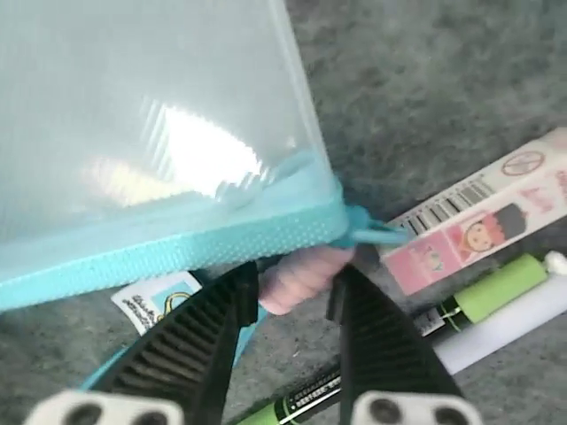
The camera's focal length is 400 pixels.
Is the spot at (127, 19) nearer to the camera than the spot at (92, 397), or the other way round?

The spot at (92, 397)

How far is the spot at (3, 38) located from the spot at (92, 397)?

Approximately 3.6 in

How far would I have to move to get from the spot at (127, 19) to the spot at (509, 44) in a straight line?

Approximately 3.8 in

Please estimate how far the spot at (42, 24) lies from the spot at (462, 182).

Approximately 4.7 in

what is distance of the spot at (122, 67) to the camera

Approximately 4.1 in

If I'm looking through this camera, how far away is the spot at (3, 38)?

Approximately 4.0 in

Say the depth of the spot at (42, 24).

Approximately 4.0 in

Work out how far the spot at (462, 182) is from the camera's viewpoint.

Approximately 4.5 in

